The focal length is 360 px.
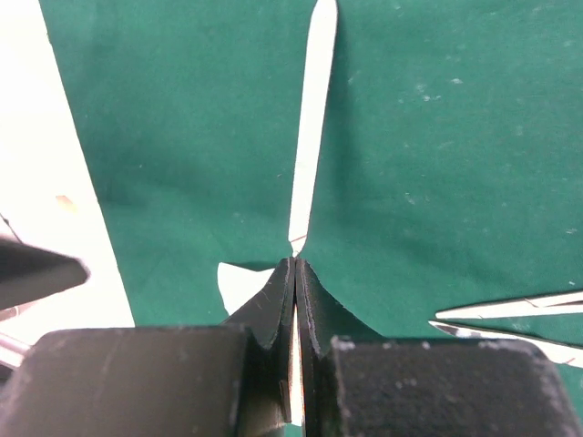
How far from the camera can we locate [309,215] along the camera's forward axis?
0.18 metres

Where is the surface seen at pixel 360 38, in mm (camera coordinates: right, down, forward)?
(25, -75, 143)

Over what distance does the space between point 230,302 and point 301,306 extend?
0.14m

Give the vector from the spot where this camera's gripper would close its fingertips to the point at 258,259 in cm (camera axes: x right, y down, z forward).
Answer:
(-2.2, 0.3, 5.6)

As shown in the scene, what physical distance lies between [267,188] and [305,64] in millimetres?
63

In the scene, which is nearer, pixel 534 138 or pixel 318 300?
pixel 318 300

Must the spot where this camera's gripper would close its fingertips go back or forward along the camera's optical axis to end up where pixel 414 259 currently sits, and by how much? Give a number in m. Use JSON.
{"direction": "forward", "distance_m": 0.027}

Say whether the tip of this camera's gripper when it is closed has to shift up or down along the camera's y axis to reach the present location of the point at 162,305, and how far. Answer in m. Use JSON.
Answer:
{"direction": "down", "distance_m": 0.039}

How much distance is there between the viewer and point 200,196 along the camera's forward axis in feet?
0.66

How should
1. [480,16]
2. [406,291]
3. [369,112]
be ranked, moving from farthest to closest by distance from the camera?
[406,291] → [369,112] → [480,16]

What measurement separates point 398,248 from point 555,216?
2.63 inches

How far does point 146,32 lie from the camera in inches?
6.67

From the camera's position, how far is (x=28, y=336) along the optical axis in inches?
12.82

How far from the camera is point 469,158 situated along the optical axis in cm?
15.0

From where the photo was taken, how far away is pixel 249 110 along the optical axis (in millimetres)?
170

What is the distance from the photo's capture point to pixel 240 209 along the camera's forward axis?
195mm

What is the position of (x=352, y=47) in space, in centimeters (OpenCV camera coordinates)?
(2.2, -7.2, 14.6)

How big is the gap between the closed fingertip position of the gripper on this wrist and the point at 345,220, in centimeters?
4.3

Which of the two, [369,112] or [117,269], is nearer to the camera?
[369,112]

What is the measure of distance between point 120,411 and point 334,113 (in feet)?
0.49

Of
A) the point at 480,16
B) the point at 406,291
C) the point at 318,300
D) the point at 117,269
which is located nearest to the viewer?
the point at 318,300

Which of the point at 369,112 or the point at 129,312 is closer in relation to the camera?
the point at 369,112

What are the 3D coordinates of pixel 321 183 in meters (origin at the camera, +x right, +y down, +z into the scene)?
(0.011, -0.020, 0.175)

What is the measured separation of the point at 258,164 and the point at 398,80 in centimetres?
7.6

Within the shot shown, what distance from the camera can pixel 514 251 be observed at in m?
0.16

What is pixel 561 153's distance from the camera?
0.14 m
